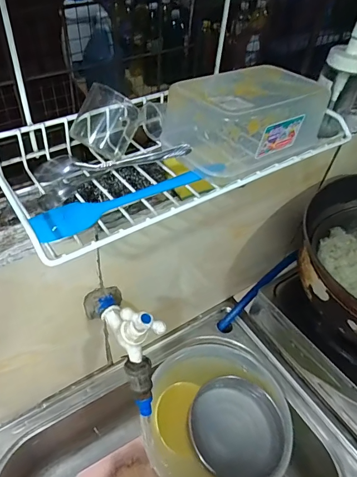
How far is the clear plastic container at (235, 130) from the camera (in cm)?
38.9
